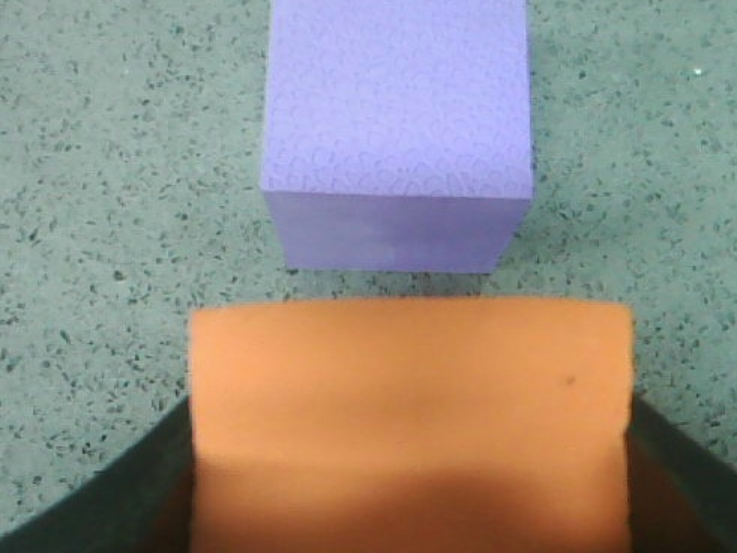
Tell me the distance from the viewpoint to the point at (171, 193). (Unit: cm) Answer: 22.4
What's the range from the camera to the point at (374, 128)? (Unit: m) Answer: 0.164
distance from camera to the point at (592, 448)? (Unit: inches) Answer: 3.8
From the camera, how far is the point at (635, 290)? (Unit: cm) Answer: 21.4
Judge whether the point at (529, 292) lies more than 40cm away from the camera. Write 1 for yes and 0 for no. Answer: 0
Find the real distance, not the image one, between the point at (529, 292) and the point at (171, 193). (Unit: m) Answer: 0.110
